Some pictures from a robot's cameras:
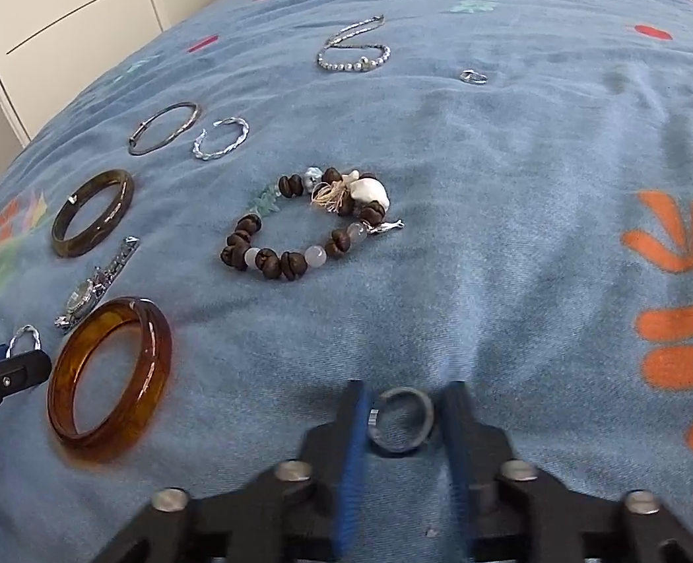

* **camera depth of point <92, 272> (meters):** 0.205
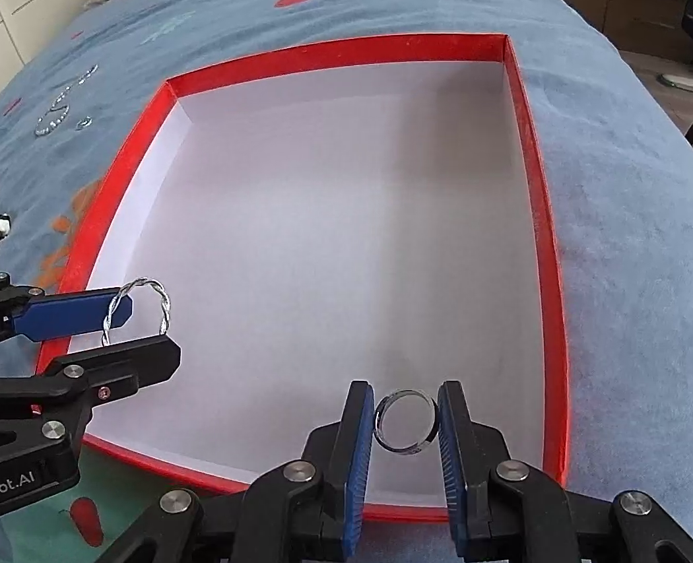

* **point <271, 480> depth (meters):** 0.071
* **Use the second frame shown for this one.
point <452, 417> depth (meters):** 0.094
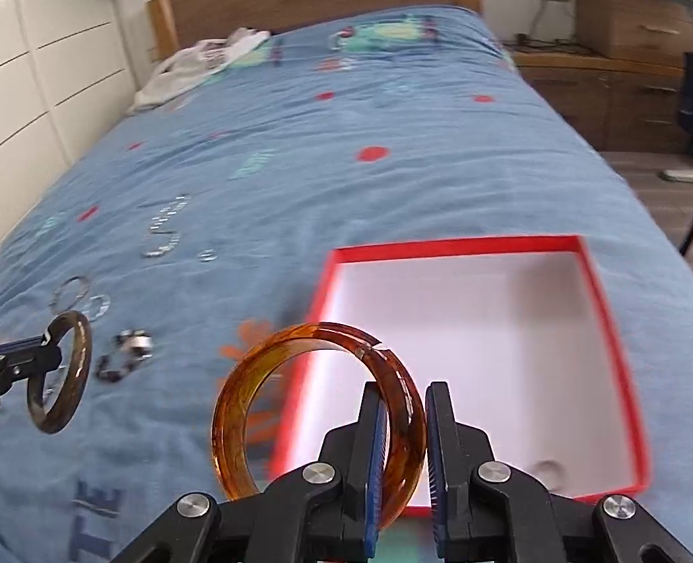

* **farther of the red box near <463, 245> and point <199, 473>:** red box near <463, 245>
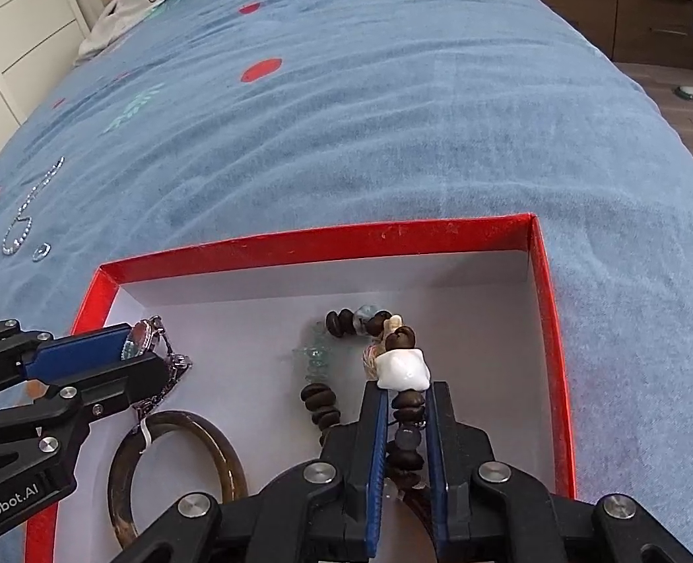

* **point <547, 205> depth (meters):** 0.165
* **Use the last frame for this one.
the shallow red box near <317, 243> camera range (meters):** 0.145
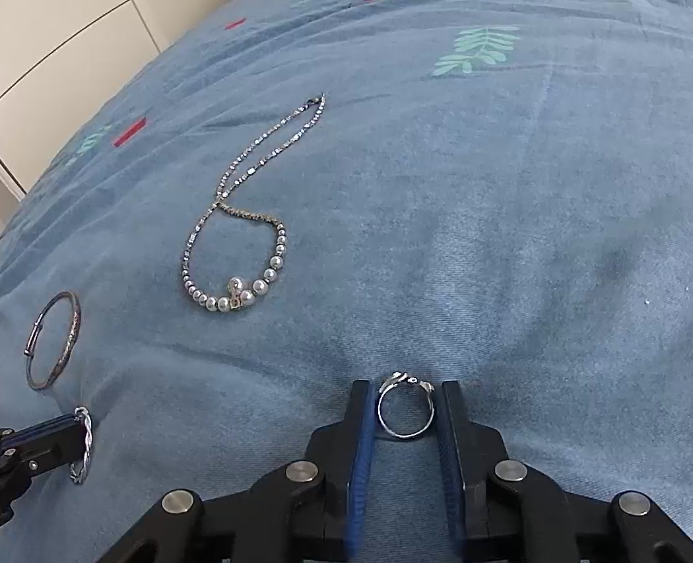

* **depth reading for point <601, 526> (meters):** 0.056
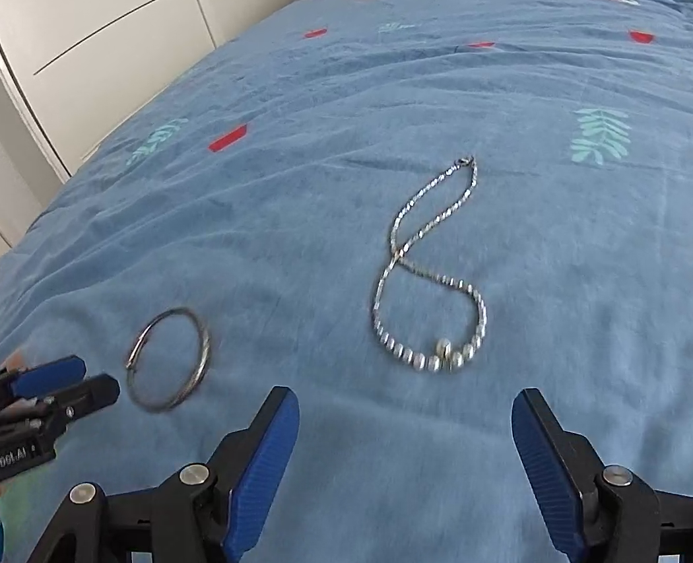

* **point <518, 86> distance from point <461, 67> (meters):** 0.080
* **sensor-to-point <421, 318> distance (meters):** 0.196
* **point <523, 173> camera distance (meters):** 0.246
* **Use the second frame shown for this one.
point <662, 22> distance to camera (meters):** 0.974
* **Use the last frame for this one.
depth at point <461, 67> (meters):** 0.382
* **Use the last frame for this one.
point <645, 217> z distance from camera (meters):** 0.196
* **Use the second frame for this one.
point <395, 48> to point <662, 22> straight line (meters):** 1.663
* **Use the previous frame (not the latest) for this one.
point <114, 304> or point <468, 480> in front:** point <468, 480>
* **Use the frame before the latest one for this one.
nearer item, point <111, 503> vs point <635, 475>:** point <635, 475>
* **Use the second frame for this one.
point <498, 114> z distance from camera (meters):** 0.186
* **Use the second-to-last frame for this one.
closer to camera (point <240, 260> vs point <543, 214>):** point <543, 214>
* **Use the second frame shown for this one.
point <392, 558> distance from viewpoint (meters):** 0.098
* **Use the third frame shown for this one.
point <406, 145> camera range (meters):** 0.568
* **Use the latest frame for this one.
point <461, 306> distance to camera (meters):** 0.194
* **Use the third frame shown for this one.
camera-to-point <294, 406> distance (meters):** 0.243
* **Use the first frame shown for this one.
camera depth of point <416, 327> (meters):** 0.120
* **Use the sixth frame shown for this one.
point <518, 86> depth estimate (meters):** 0.329
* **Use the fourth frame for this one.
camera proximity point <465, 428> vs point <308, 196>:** point <465, 428>
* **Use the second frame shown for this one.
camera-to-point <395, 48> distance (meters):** 0.184
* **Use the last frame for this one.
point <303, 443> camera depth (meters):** 0.174
